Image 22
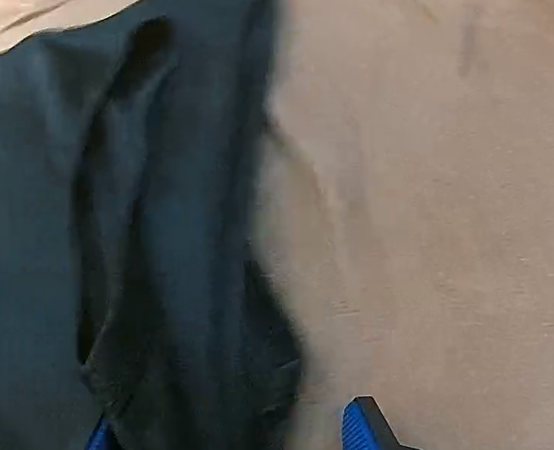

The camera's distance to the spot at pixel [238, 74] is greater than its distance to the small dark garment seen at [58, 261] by 1.6in.
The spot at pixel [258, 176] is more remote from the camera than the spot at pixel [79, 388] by 1.4in.
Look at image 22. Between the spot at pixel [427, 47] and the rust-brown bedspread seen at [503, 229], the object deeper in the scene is the spot at pixel [427, 47].
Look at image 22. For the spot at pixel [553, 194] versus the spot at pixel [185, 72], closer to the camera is the spot at pixel [553, 194].
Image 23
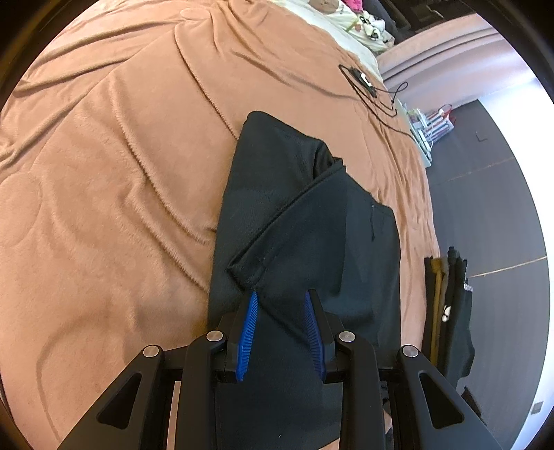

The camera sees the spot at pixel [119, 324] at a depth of 3.4in.
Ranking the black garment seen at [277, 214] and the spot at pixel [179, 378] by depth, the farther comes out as the black garment seen at [277, 214].
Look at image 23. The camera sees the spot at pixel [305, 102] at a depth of 10.1in.
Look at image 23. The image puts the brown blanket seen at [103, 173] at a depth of 3.7in.
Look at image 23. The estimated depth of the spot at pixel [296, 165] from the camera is 6.5in.
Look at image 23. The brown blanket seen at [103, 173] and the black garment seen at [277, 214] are 4.8in apart.
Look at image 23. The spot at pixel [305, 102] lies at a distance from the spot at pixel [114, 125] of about 9.8in.
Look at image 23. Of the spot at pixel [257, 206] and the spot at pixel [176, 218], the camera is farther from the spot at pixel [257, 206].
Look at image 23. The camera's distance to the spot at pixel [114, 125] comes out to 4.0in.
